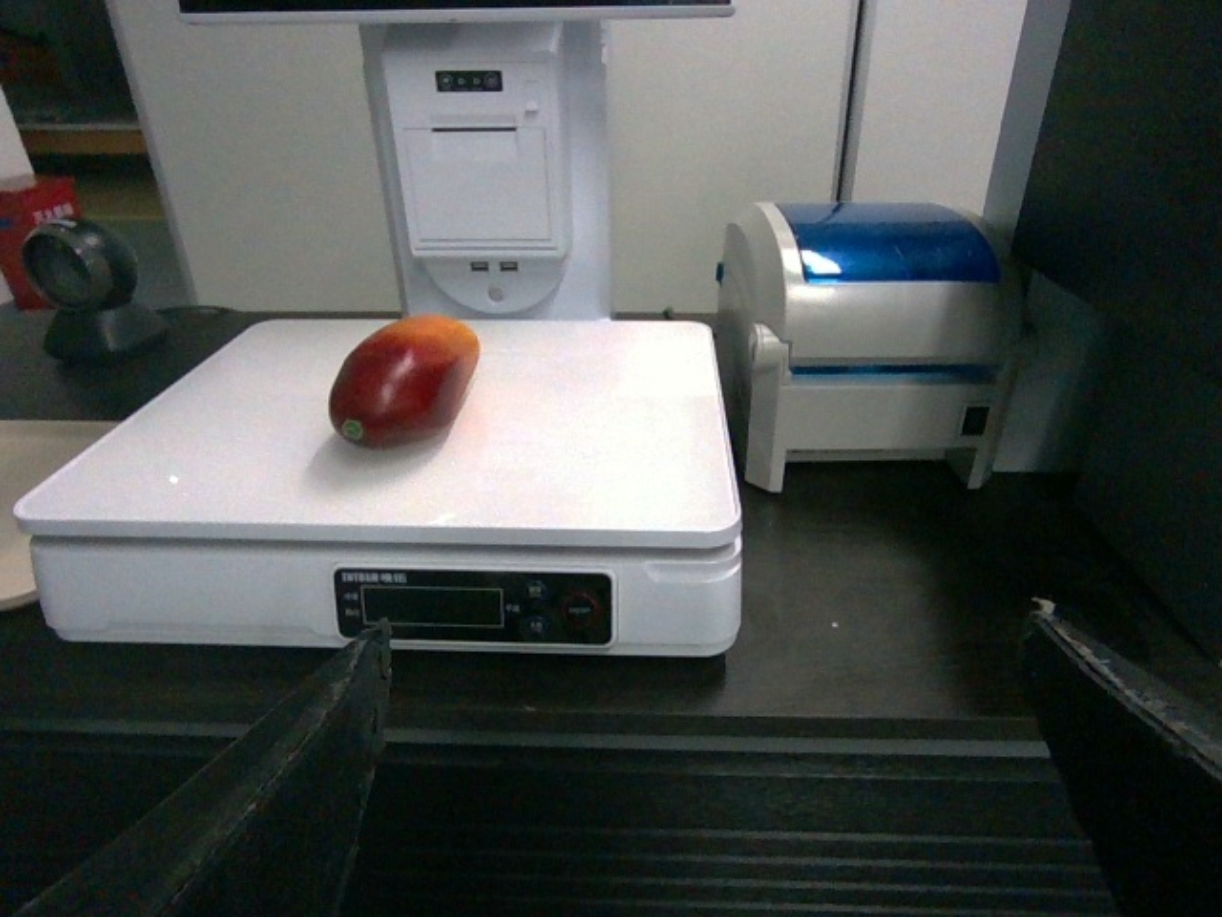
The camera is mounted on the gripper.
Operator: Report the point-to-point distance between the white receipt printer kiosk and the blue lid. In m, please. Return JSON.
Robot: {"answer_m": 0.321}
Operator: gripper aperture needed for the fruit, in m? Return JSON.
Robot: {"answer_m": 0.063}
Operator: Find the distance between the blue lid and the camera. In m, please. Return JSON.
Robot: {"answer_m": 0.483}
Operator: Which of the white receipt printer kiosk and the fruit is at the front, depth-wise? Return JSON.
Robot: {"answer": "fruit"}
